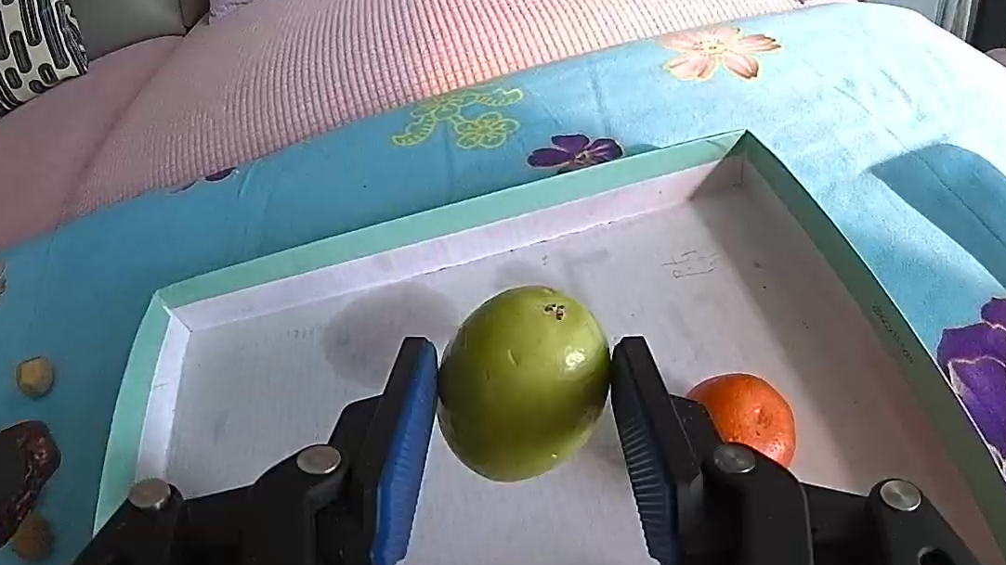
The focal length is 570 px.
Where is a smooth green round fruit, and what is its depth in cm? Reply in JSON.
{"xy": [523, 374], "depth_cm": 10.8}
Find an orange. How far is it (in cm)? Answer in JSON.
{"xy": [751, 412], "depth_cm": 14.3}
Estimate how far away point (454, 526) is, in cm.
16.4
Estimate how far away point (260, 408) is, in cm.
21.0
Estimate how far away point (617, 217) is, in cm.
25.4
